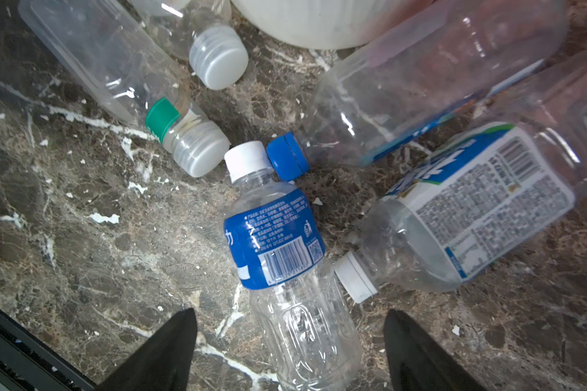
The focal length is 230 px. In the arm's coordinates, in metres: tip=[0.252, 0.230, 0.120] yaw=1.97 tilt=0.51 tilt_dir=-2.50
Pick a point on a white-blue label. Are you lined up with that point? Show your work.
White-blue label: pixel (479, 199)
Going straight down, the gripper lands at: (295, 282)
Gap right in the image ≈ 0.101 m
Gap up in the image ≈ 0.047 m
Image right, in the arm's axes = (cos(yaw), sin(yaw)) = (cos(1.97), sin(1.97)) = (-0.389, 0.921)
Image up, in the arm's axes = (-sin(yaw), cos(yaw)) = (-0.921, -0.389)
Move = gap right × image right + gap up × image up = 0.101 × (-0.389, 0.921) + 0.047 × (-0.921, -0.389) = (-0.083, 0.075) m
Target = tip + move = (0.252, 0.230) + (-0.083, 0.075) = (0.169, 0.305) m
Distance to move = √((-0.083)² + 0.075²) = 0.112 m
Lined up (within 0.02 m)? 0.112 ≥ 0.02, so no
